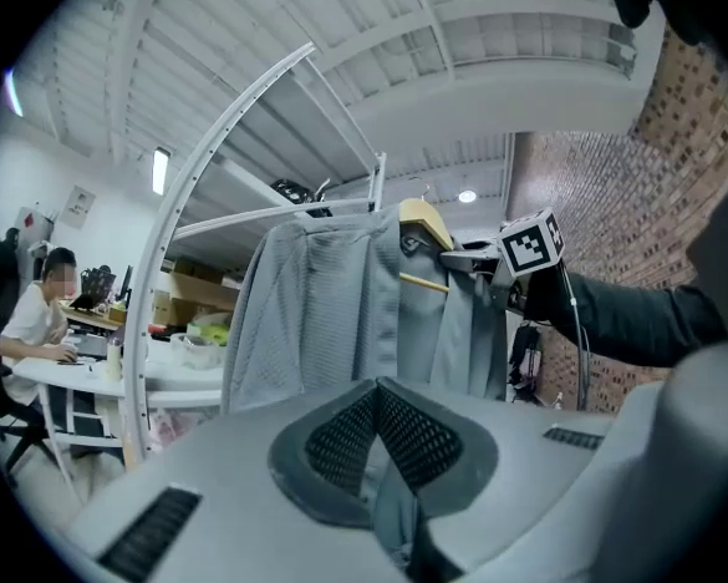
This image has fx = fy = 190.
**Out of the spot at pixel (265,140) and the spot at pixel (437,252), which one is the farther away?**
The spot at pixel (265,140) is the more distant one.

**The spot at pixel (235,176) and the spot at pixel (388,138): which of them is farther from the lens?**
The spot at pixel (388,138) is further.

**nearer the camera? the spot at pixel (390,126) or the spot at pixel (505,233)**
That would be the spot at pixel (505,233).

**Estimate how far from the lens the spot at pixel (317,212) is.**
Roughly 0.669 metres from the viewpoint.

